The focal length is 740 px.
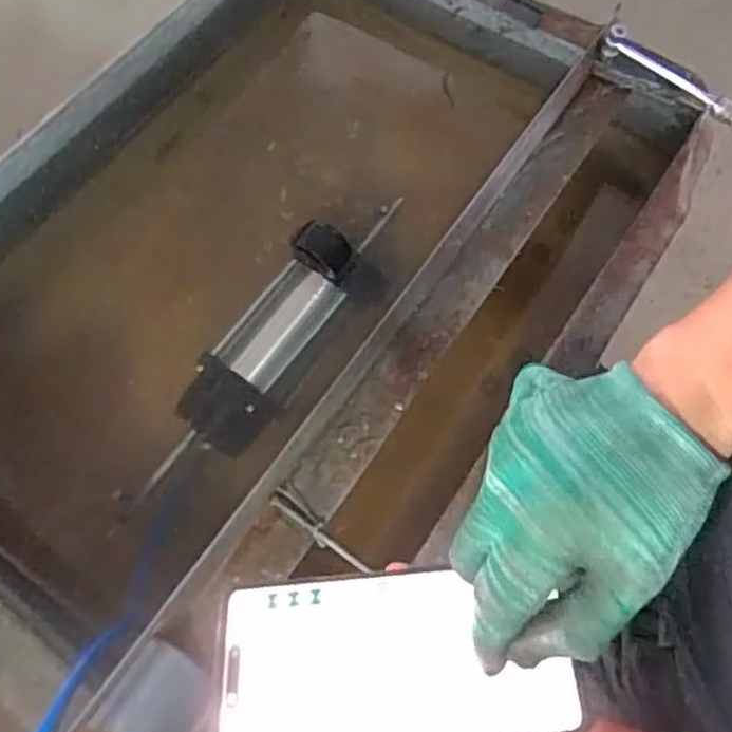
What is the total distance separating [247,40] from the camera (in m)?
0.86

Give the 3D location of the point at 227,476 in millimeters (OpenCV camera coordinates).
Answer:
(-131, 101, 790)

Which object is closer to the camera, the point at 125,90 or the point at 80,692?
the point at 80,692

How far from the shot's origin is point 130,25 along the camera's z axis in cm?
179.8

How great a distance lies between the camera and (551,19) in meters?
0.73

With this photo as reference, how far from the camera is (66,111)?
2.542 ft

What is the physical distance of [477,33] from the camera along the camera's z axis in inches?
31.51

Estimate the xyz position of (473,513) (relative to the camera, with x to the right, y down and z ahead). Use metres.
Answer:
(0.049, 0.062, 0.341)

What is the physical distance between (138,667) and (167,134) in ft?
1.92

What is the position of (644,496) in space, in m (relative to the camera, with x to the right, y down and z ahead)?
(0.115, 0.052, 0.308)

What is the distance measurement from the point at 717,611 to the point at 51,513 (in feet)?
2.13

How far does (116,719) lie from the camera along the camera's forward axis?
1.850ft

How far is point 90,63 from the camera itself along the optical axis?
73.61 inches

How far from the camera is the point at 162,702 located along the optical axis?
22.37 inches

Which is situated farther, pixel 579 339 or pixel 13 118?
pixel 13 118

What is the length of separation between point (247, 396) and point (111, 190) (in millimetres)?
332

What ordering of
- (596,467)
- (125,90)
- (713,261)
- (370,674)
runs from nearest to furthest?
1. (596,467)
2. (370,674)
3. (125,90)
4. (713,261)

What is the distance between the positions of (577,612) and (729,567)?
0.07m

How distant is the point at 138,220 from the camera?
93.6 centimetres

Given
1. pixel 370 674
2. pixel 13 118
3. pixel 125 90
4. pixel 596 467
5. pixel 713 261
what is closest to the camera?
pixel 596 467

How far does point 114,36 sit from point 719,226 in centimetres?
152.1

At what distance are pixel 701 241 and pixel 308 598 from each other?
4.538ft

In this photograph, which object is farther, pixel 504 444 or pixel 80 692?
pixel 80 692
